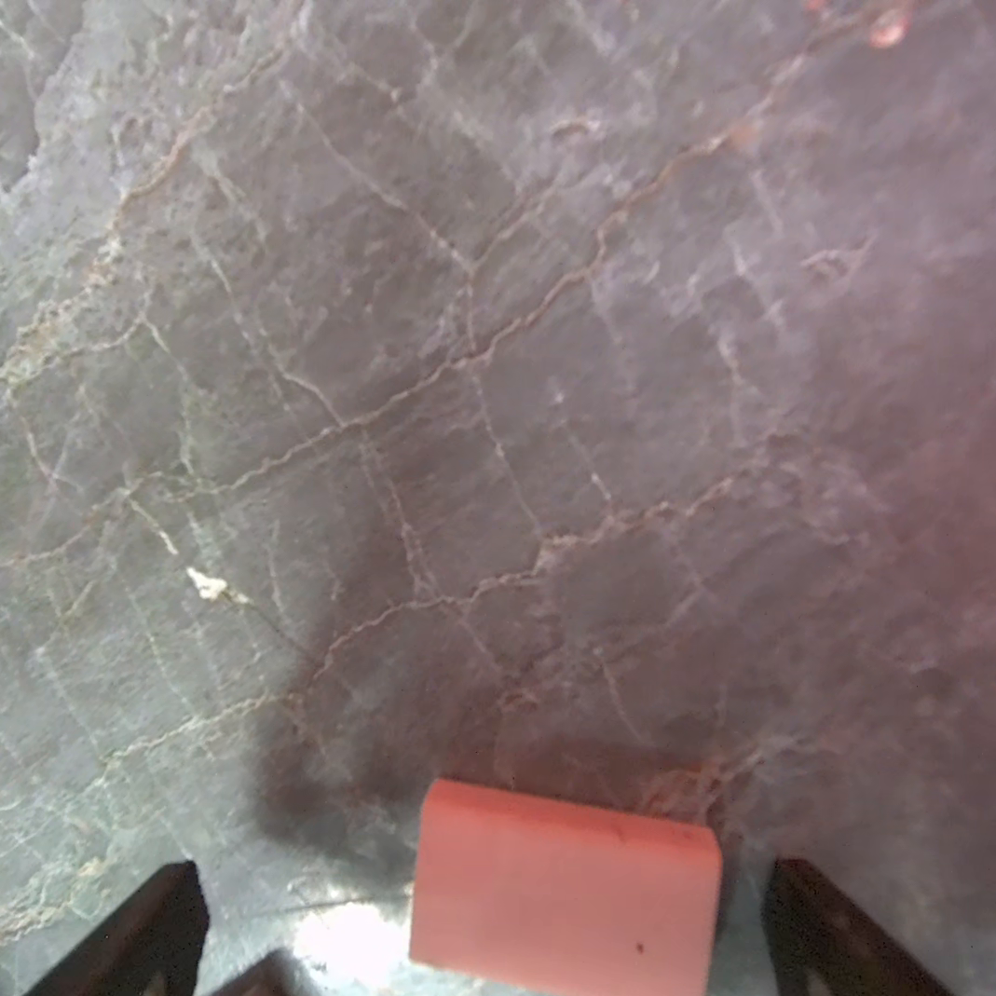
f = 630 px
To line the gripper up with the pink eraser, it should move 1.2 cm to the right and 0.2 cm up.
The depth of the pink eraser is 9.4 cm.
